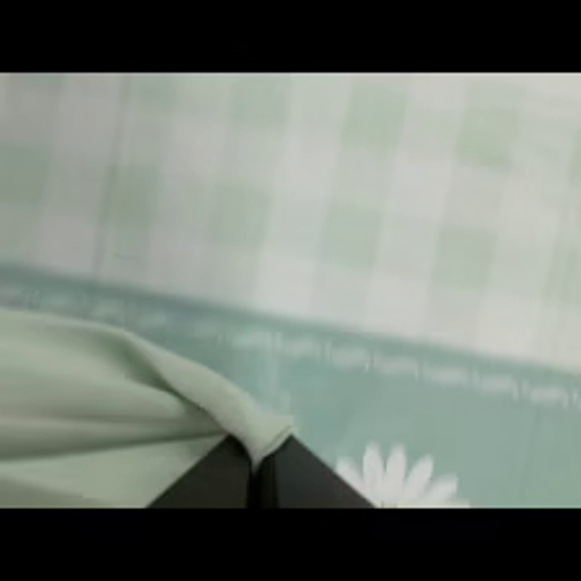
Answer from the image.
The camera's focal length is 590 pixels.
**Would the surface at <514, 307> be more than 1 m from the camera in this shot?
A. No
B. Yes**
A. No

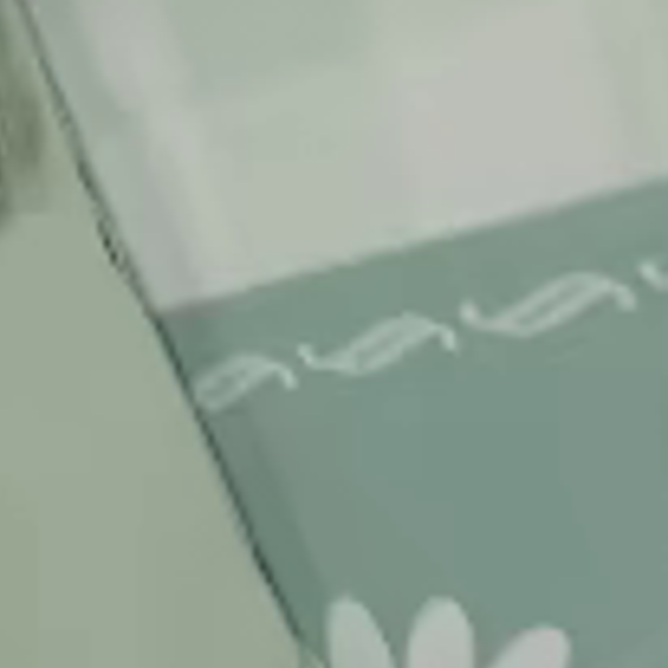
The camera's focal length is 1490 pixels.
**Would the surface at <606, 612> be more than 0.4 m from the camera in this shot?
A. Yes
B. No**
B. No

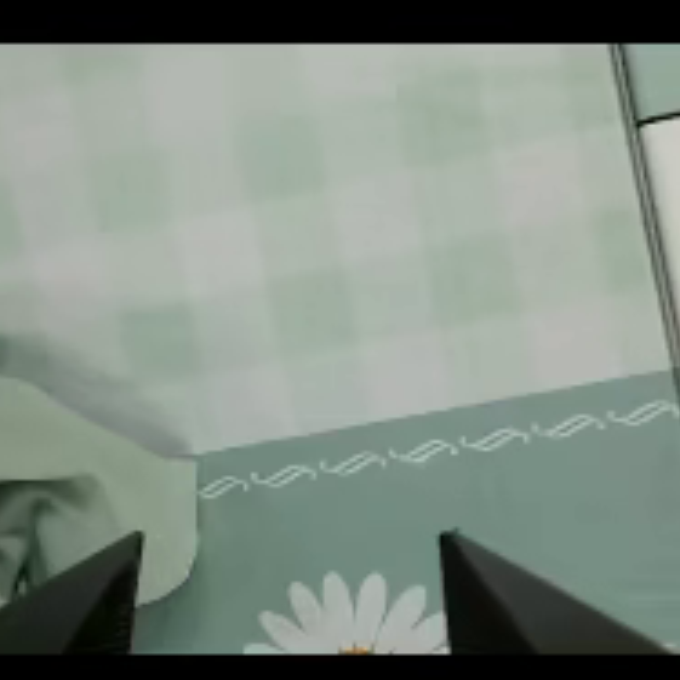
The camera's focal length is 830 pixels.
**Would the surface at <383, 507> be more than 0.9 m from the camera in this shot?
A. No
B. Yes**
A. No

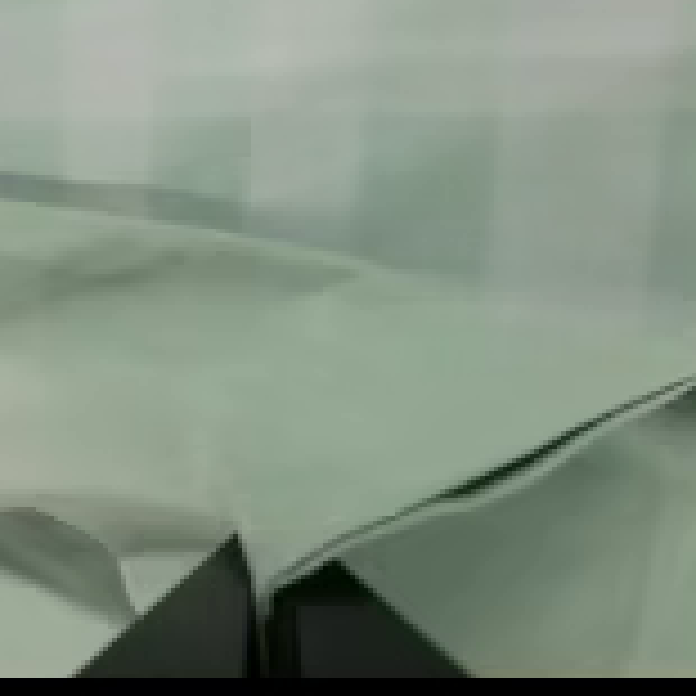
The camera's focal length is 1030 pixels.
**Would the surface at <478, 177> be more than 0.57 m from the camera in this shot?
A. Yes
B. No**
B. No

